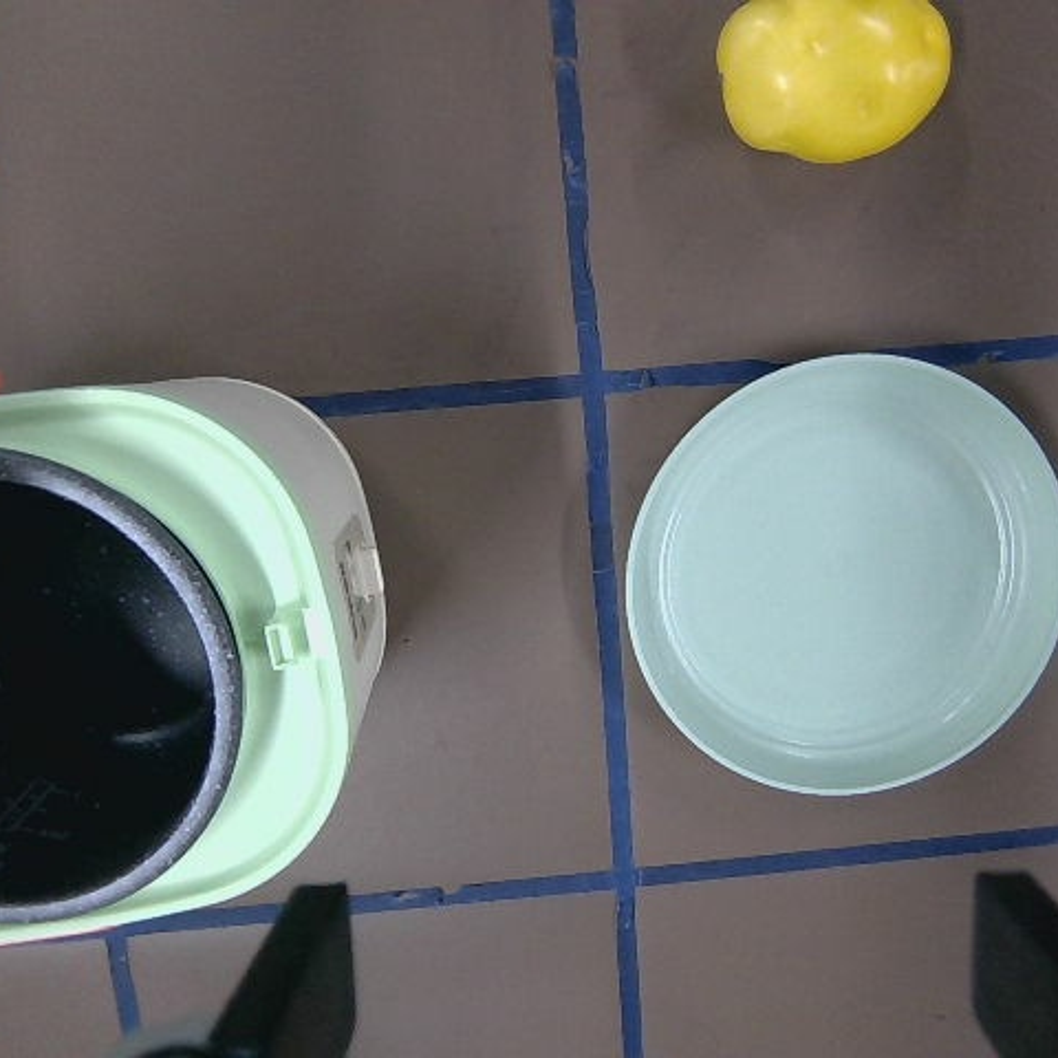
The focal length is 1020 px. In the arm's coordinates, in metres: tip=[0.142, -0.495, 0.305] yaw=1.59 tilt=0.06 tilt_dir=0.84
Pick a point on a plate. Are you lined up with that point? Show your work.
Plate: pixel (847, 578)
Going straight down, the gripper lands at: (577, 565)
Error right in the image ≈ 0.124 m
Error up in the image ≈ -0.007 m
Image right, in the arm's axes = (cos(yaw), sin(yaw)) = (cos(1.59), sin(1.59)) = (-0.019, 1.000)
Image up, in the arm's axes = (-sin(yaw), cos(yaw)) = (-1.000, -0.019)
Move = error right × image right + error up × image up = 0.124 × (-0.019, 1.000) + (-0.007) × (-1.000, -0.019) = (0.005, 0.124) m
New position = tip + move = (0.142, -0.495) + (0.005, 0.124) = (0.147, -0.371) m
Distance to move = √(0.005² + 0.124²) = 0.124 m
Lined up (within 0.02 m)? 0.124 ≥ 0.02, so no
